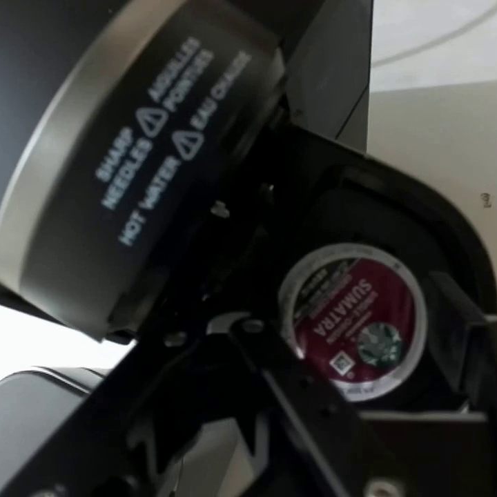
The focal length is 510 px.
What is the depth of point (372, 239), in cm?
22.0
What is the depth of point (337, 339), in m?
0.15
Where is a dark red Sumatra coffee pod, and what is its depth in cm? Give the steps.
Location: (351, 295)
Endpoints: (297, 263), (416, 367)
Apparent size = √((416 − 297)² + (367 − 263)²) = 158 px
Actual size ≈ 4.7 cm
Depth = focal length × actual size ÷ apparent size = 510 × 4.7 ÷ 158 = 15.2 cm
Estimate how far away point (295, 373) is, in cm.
9.9
